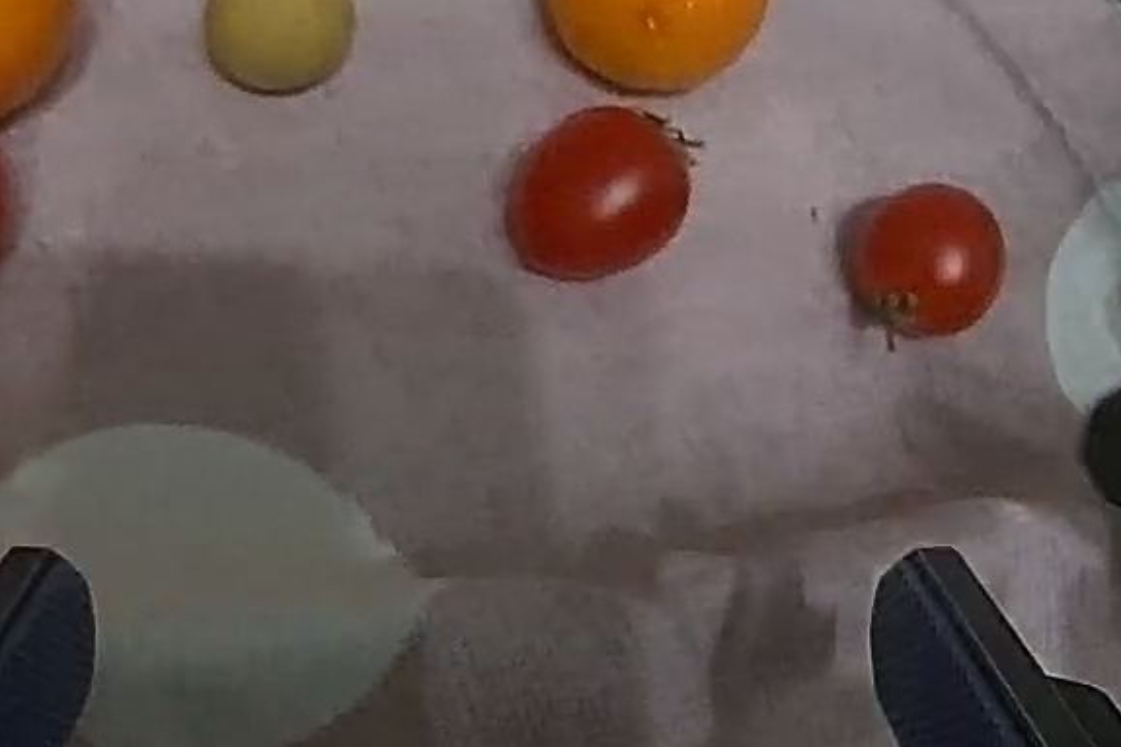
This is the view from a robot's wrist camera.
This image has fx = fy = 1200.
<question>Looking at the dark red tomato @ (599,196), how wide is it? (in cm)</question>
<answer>3.1 cm</answer>
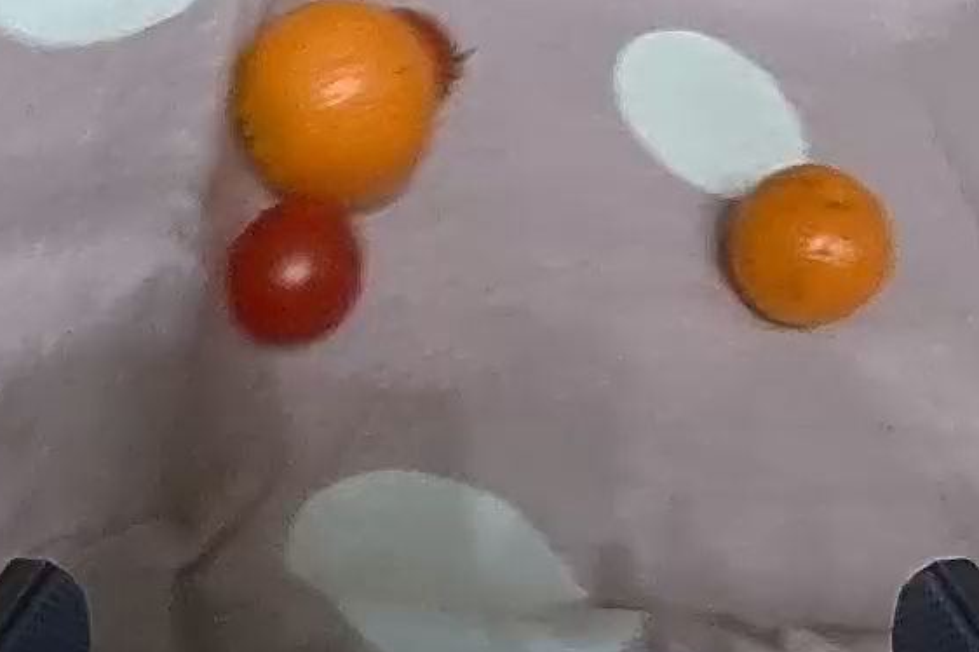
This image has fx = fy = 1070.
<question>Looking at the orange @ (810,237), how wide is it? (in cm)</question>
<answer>4.4 cm</answer>
